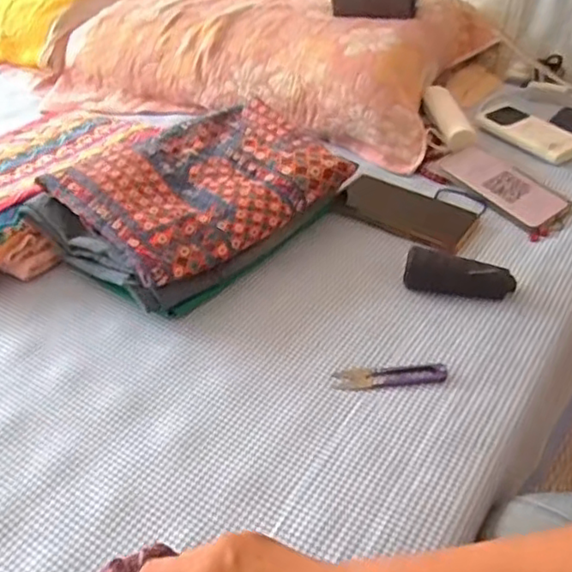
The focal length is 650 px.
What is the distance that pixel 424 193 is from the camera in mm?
812

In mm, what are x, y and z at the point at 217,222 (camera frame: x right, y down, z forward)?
(-71, -66, 674)

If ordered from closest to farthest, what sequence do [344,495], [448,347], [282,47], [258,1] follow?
1. [344,495]
2. [448,347]
3. [282,47]
4. [258,1]

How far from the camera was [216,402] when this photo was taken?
593 millimetres

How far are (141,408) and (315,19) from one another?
686 mm

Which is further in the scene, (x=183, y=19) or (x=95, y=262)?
(x=183, y=19)

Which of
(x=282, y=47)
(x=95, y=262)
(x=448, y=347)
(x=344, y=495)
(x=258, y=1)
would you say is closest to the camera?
(x=344, y=495)

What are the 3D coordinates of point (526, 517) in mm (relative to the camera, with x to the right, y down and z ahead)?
(177, 170, 481)

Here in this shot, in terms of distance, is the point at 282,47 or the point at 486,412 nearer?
the point at 486,412

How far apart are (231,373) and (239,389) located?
0.056 feet

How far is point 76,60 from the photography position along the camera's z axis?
112.4cm

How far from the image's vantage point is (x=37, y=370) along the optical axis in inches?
24.05

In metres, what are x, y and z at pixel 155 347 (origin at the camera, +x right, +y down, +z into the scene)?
(-0.123, 0.058, 0.618)

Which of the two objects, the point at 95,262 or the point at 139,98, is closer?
the point at 95,262

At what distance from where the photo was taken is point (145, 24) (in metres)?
1.072

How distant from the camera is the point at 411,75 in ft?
2.970

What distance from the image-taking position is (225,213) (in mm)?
680

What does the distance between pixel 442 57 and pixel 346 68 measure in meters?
0.181

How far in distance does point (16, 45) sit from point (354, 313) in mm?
922

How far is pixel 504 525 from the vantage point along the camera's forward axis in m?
0.490

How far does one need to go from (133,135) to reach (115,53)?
1.044 feet

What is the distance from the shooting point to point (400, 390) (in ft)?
1.892

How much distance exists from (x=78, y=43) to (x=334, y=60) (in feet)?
1.665
